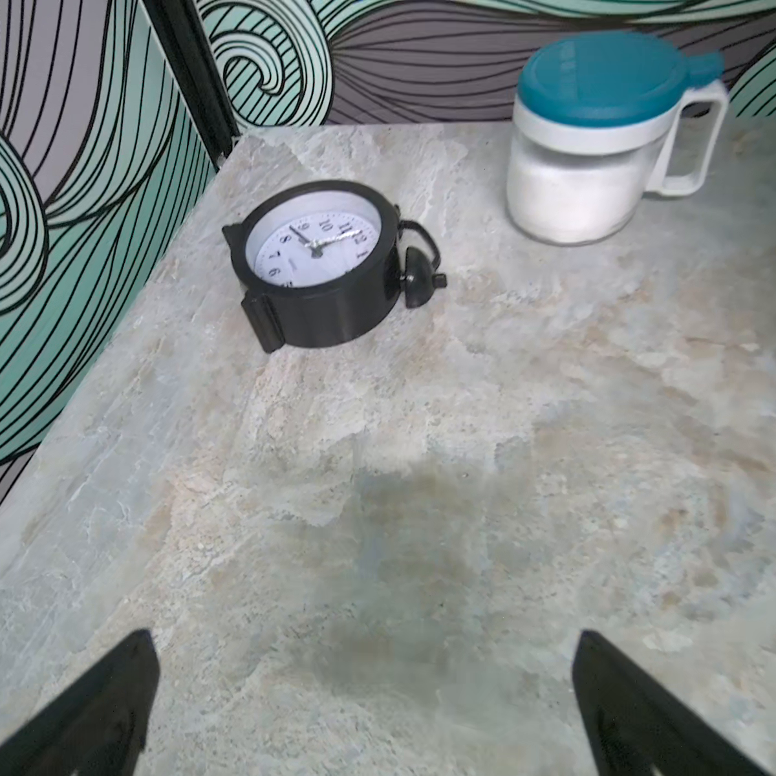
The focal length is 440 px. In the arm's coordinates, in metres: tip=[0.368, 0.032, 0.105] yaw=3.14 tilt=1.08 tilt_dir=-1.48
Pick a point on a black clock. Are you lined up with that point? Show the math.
Black clock: at (317, 262)
Where the gripper would land if lowered vertically: (401, 684)
Error right in the picture ~ -0.036 m
Error up in the picture ~ 0.204 m
Picture right, in the arm's axes = (cos(yaw), sin(yaw)) = (cos(3.14), sin(3.14)) = (-1.000, 0.002)
Picture up, in the arm's axes = (-sin(yaw), cos(yaw)) = (-0.002, -1.000)
Move = error right * picture right + error up * picture up = -0.036 * (-1.000, 0.002) + 0.204 * (-0.002, -1.000) = (0.036, -0.204) m
New position = tip + move = (0.368, 0.032) + (0.036, -0.204) = (0.404, -0.172) m
Length of the move = sqrt(0.036**2 + (-0.204)**2) = 0.207 m
Lined up (within 0.02 m)? 0.207 >= 0.02, so no
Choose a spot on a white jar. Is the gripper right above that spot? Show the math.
White jar: at (592, 147)
Where the gripper would land if lowered vertically: (401, 684)
Error right in the picture ~ 0.120 m
Error up in the picture ~ 0.221 m
Picture right, in the arm's axes = (cos(yaw), sin(yaw)) = (cos(3.14), sin(3.14)) = (-1.000, 0.002)
Picture up, in the arm's axes = (-sin(yaw), cos(yaw)) = (-0.002, -1.000)
Move = error right * picture right + error up * picture up = 0.120 * (-1.000, 0.002) + 0.221 * (-0.002, -1.000) = (-0.120, -0.221) m
New position = tip + move = (0.368, 0.032) + (-0.120, -0.221) = (0.248, -0.189) m
Length of the move = sqrt((-0.120)**2 + (-0.221)**2) = 0.251 m
Lined up (within 0.02 m)? 0.251 >= 0.02, so no
